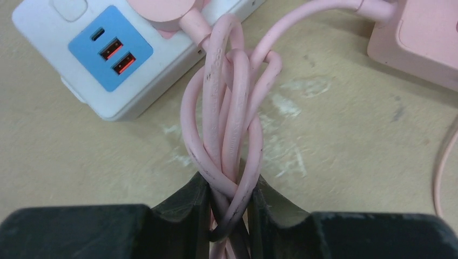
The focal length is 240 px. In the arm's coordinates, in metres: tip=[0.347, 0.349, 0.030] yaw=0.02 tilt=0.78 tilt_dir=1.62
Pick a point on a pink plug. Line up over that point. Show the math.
Pink plug: pixel (164, 11)
Where the gripper would land: (230, 174)
Offset right in the picture ≈ -0.030 m
Offset up in the picture ≈ 0.087 m
Picture right, in the arm's axes = (cos(yaw), sin(yaw)) = (cos(0.02), sin(0.02)) = (1.000, 0.020)
Picture up, in the arm's axes = (-sin(yaw), cos(yaw)) = (-0.020, 1.000)
Move = offset right * picture right + offset up * picture up = -0.030 * (1.000, 0.020) + 0.087 * (-0.020, 1.000) = (-0.032, 0.086) m
Target = tip + move = (0.347, 0.349) + (-0.032, 0.086) = (0.315, 0.435) m
Length of the move = sqrt((-0.032)^2 + 0.086^2) = 0.092 m
Already lined up (within 0.02 m)? 0.092 >= 0.02, so no
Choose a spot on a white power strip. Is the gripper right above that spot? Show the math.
White power strip: pixel (113, 59)
Where the gripper would land: (230, 174)
Offset right in the picture ≈ -0.062 m
Offset up in the picture ≈ 0.066 m
Picture right, in the arm's axes = (cos(yaw), sin(yaw)) = (cos(0.02), sin(0.02)) = (1.000, 0.020)
Picture up, in the arm's axes = (-sin(yaw), cos(yaw)) = (-0.020, 1.000)
Move = offset right * picture right + offset up * picture up = -0.062 * (1.000, 0.020) + 0.066 * (-0.020, 1.000) = (-0.063, 0.065) m
Target = tip + move = (0.347, 0.349) + (-0.063, 0.065) = (0.284, 0.414) m
Length of the move = sqrt((-0.063)^2 + 0.065^2) = 0.091 m
Lined up (within 0.02 m)? 0.091 >= 0.02, so no
